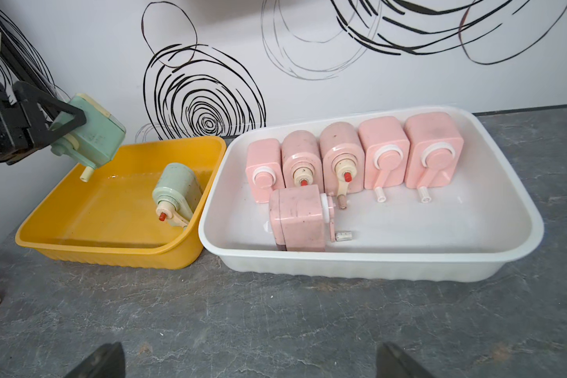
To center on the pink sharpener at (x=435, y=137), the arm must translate right.
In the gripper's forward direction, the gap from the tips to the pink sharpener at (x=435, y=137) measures 26.4 centimeters.
